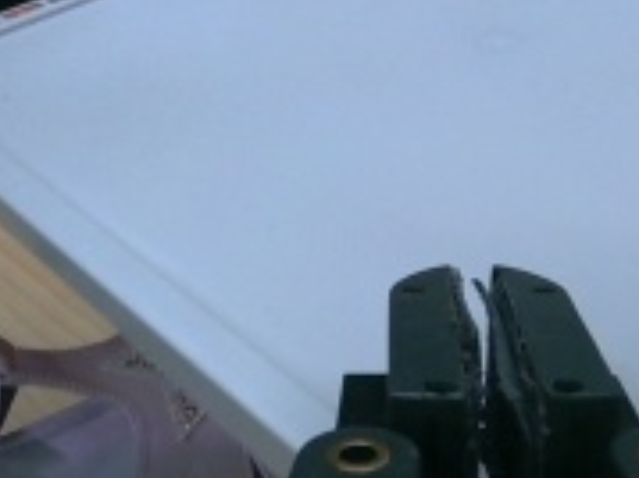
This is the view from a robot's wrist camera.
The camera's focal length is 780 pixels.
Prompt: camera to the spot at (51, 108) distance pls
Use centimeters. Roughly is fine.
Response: 21

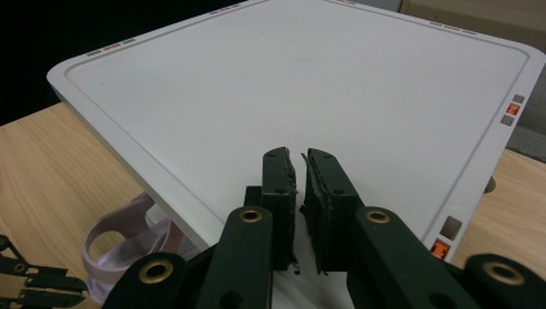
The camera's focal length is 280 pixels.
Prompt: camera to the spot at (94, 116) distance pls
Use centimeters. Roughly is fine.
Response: 15

